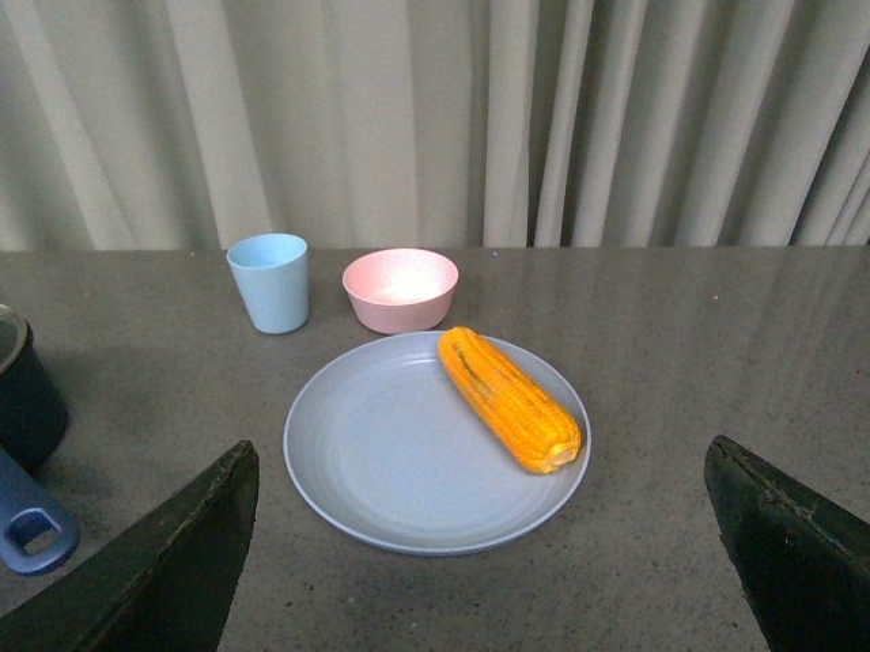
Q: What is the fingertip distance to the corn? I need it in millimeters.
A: Distance is 285 millimetres.
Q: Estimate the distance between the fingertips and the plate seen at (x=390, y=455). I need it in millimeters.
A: 318 millimetres in a straight line.
